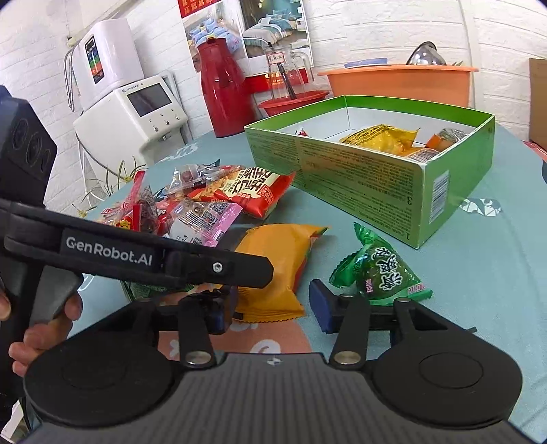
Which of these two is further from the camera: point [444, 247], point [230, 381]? Point [444, 247].
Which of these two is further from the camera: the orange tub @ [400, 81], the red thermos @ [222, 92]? The red thermos.
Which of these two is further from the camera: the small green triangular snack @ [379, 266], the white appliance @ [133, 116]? The white appliance.
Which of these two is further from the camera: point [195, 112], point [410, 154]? Point [195, 112].
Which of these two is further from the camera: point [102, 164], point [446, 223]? Point [102, 164].
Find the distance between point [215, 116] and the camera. 67.1 cm.
